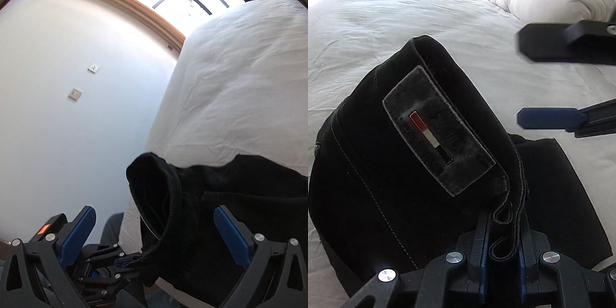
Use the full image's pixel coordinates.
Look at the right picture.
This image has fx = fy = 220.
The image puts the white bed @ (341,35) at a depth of 49 centimetres.
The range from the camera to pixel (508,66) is 66 centimetres.
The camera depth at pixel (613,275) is 6 centimetres.
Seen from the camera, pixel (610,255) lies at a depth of 30 centimetres.
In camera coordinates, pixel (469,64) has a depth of 57 centimetres.
